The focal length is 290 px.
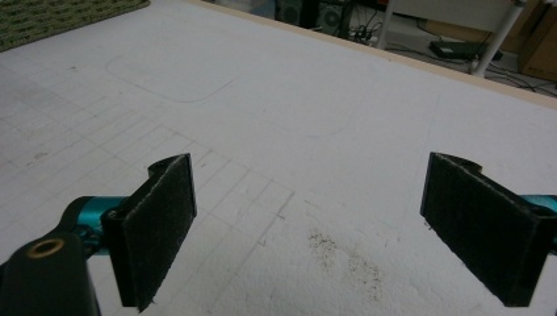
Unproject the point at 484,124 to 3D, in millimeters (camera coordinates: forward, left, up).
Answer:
(283, -206, 33)

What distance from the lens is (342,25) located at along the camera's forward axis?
1653 mm

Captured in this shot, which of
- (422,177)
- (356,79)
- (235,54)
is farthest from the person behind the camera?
(235,54)

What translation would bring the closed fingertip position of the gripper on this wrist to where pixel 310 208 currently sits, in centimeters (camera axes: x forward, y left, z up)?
(8.7, -1.4, -2.9)

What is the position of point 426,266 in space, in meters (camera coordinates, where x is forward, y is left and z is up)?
(0.174, -0.091, -0.067)

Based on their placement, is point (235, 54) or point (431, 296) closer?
point (431, 296)

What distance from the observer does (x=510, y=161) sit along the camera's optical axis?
24.6 centimetres

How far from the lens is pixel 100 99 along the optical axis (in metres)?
0.278

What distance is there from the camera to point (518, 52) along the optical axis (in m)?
1.949

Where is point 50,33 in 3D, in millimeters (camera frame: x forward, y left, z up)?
(370, 297, 161)

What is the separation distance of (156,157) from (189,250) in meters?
0.089

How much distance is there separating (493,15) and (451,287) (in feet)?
6.021

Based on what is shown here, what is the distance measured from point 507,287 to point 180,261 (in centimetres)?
15.3

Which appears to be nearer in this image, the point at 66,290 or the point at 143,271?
the point at 66,290

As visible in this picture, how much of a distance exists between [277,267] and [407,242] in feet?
0.284

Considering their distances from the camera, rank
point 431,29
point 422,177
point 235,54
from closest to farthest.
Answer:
point 422,177 < point 235,54 < point 431,29

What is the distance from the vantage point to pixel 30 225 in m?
0.179

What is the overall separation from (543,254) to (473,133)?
25.1 centimetres

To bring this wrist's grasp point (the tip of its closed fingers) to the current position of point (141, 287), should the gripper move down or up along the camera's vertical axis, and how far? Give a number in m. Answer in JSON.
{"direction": "down", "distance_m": 0.023}

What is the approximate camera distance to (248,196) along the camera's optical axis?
204 mm

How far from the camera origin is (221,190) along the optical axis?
0.207 metres

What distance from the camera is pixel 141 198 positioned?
0.069 metres

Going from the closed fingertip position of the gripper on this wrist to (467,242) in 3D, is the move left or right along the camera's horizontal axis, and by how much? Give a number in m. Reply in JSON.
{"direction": "right", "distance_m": 0.044}

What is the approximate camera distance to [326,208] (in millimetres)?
200

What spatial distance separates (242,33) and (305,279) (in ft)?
1.171

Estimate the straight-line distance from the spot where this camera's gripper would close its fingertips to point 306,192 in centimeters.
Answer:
9.9
